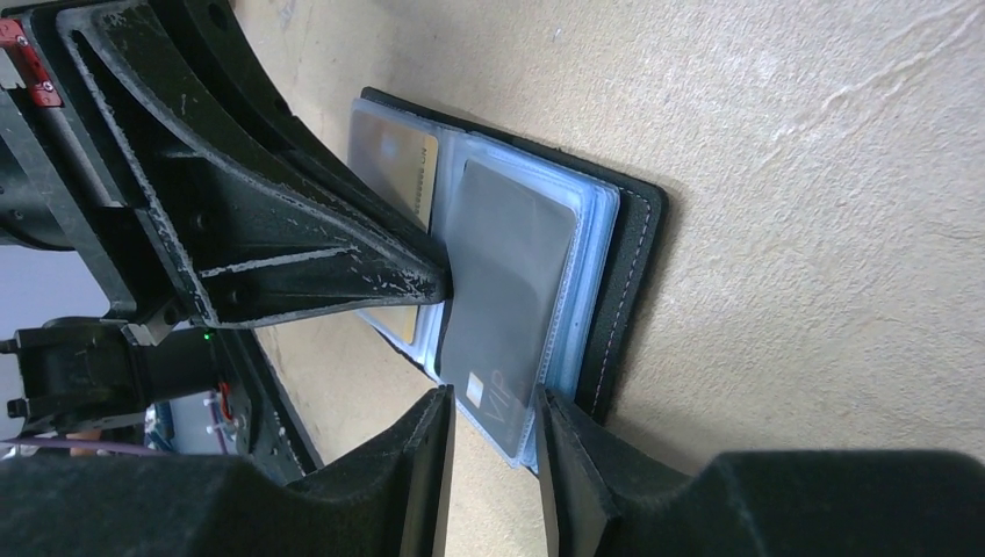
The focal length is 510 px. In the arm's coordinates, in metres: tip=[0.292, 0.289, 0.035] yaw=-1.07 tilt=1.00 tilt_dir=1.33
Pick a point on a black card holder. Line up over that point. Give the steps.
Black card holder: pixel (645, 205)
Where the gripper would land: (522, 366)
Offset right in the picture ≈ 0.038 m
Offset up in the picture ≈ 0.050 m
Picture right, in the arm's axes = (cos(yaw), sin(yaw)) = (cos(-1.07), sin(-1.07)) = (0.480, -0.877)
Picture up, in the arm's axes = (-sin(yaw), cos(yaw)) = (0.877, 0.480)
Move = offset right × picture right + offset up × picture up = 0.038 × (0.480, -0.877) + 0.050 × (0.877, 0.480) = (0.062, -0.009) m
Goal = tip + move = (0.292, 0.289) + (0.062, -0.009) = (0.354, 0.280) m
Length of the move = √(0.062² + (-0.009)²) = 0.063 m
Already lined up (within 0.02 m)? 0.063 ≥ 0.02, so no
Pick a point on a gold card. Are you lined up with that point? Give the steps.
Gold card: pixel (392, 150)
Where the gripper would land: (522, 366)
Offset right in the picture ≈ -0.075 m
Offset up in the picture ≈ 0.067 m
Picture right, in the arm's axes = (cos(yaw), sin(yaw)) = (cos(-1.07), sin(-1.07)) = (0.480, -0.877)
Picture up, in the arm's axes = (-sin(yaw), cos(yaw)) = (0.877, 0.480)
Move = offset right × picture right + offset up × picture up = -0.075 × (0.480, -0.877) + 0.067 × (0.877, 0.480) = (0.023, 0.098) m
Goal = tip + move = (0.292, 0.289) + (0.023, 0.098) = (0.315, 0.387) m
Length of the move = √(0.023² + 0.098²) = 0.101 m
Lined up (within 0.02 m)? 0.101 ≥ 0.02, so no
